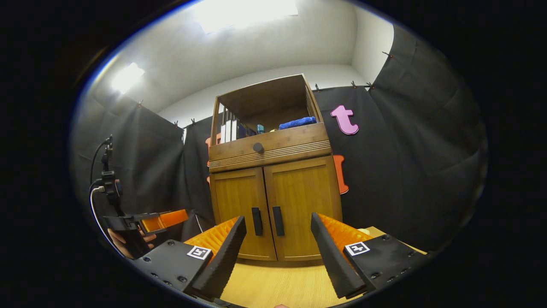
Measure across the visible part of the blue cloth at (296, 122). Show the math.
Physical size ≈ 17.8 cm
Edges: (279, 126), (315, 119)
Apparent size = sqrt((315 - 279)^2 + (126 - 119)^2) = 37 px
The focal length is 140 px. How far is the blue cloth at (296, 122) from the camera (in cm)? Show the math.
Depth = focal length * physical size / apparent size = 140 * 17.8 / 37 = 67.4 cm
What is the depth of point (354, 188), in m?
0.903
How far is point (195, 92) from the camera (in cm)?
216.4
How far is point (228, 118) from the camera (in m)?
0.970
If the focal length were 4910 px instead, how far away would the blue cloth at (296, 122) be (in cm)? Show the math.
Depth = focal length * physical size / apparent size = 4910 * 17.8 / 37 = 2362.1 cm
